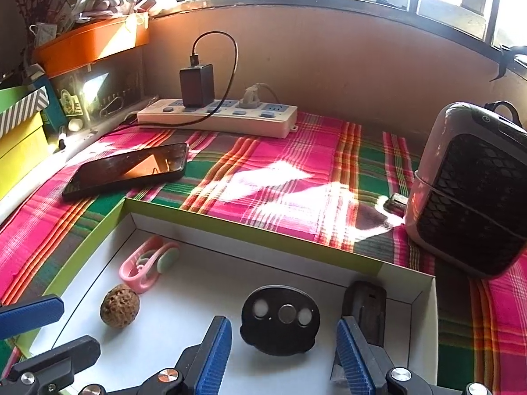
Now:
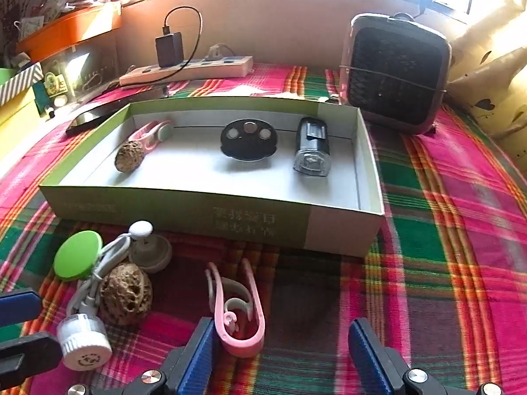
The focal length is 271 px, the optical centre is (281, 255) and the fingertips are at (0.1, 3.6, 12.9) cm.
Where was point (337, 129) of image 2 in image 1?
[397, 292]
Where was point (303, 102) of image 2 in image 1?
[362, 255]
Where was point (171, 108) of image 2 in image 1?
[179, 220]
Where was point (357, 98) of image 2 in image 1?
[430, 230]
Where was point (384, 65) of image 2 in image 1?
[476, 193]
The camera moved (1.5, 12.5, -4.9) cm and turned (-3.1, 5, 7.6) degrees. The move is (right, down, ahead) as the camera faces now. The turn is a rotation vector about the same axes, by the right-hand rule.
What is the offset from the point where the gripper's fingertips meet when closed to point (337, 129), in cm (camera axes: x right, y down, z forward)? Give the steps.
Same point in image 1: (397, 292)
Lens distortion: too large to triangulate
Depth ≈ 23.2 cm
Right of the camera ≈ 5.2 cm
Down from the camera ≈ -11.8 cm
From the fingertips = (right, down, depth) − fingertips = (5.2, -11.8, 23.2) − (0.1, 3.6, 12.9) = (5.1, -15.4, 10.3) cm
Between the fingers? no
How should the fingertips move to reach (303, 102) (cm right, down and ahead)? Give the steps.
Same point in image 1: (362, 255)
Lens distortion: too large to triangulate
Depth ≈ 21.6 cm
Right of the camera ≈ 2.0 cm
Down from the camera ≈ -13.7 cm
From the fingertips = (right, down, depth) − fingertips = (2.0, -13.7, 21.6) − (0.1, 3.6, 12.9) = (1.9, -17.3, 8.7) cm
Between the fingers? no
